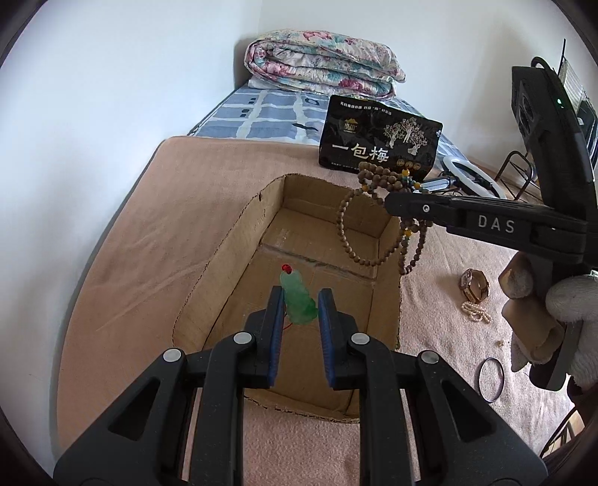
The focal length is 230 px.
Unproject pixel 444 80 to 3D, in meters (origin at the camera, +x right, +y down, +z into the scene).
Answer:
(1.036, -1.111, 1.131)

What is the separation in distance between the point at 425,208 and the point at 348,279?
0.156 metres

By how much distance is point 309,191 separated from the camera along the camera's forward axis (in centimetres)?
31.7

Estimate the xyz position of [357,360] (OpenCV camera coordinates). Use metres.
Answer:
(0.019, 0.042, 0.068)

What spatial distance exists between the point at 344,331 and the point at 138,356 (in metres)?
0.226

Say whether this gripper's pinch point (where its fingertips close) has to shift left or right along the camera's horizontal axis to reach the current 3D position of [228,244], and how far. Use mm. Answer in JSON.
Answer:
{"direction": "left", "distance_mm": 71}

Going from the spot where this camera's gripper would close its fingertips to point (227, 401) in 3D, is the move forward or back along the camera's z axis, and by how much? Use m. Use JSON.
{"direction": "back", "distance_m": 0.085}

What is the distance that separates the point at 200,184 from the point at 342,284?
0.917ft

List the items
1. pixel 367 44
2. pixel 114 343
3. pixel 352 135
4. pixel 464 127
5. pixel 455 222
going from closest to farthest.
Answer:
pixel 455 222 < pixel 114 343 < pixel 352 135 < pixel 367 44 < pixel 464 127

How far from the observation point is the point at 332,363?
68 millimetres

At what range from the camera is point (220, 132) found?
0.533 m

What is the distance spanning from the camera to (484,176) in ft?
1.891

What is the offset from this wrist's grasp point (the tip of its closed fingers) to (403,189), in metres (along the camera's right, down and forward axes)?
(0.082, -0.072, 0.038)

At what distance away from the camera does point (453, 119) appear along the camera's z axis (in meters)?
1.340

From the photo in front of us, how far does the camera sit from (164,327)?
20.1 centimetres

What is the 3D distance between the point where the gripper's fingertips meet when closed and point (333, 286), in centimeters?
14.1

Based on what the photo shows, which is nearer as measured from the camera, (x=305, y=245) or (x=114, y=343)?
(x=114, y=343)

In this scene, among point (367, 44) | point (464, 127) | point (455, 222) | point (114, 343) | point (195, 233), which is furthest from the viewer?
point (464, 127)

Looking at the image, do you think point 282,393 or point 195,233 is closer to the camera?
point 282,393

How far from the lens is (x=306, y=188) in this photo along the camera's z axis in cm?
31.4

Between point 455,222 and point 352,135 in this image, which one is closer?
point 455,222

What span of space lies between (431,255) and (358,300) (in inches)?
6.43

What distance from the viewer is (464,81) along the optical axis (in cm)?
108.4

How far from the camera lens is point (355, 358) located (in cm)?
6.9

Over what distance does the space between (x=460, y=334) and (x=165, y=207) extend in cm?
46.8

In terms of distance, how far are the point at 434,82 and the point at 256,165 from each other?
158.9cm

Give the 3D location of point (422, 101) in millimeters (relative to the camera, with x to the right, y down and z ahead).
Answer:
(889, -972, 1286)
